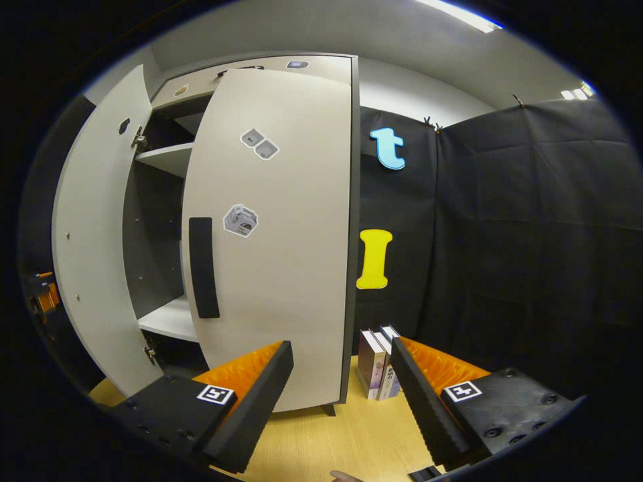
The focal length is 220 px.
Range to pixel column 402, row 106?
That's 104.6 centimetres.

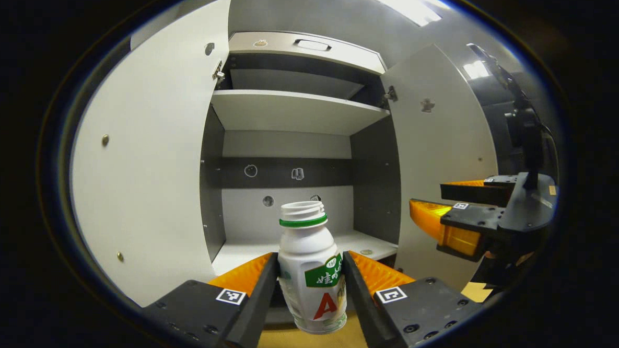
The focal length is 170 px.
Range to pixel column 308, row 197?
That's 60.3 centimetres.

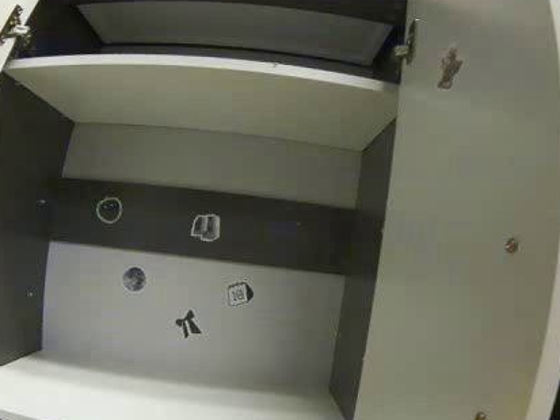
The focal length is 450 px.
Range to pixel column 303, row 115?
That's 54.8 centimetres.

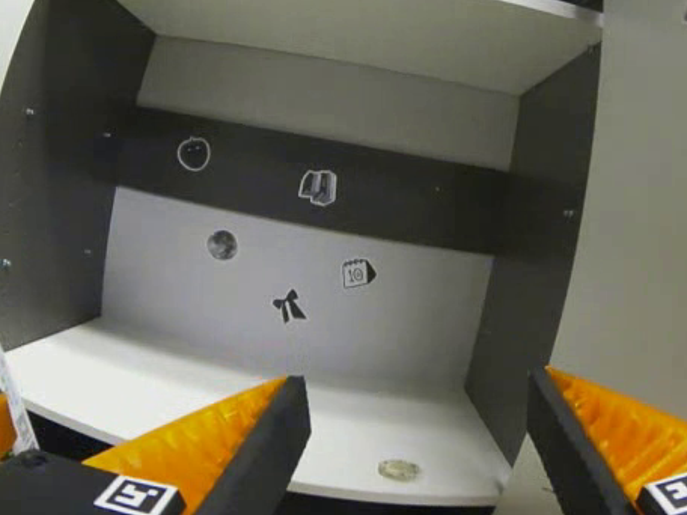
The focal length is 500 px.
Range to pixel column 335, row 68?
That's 51.9 centimetres.

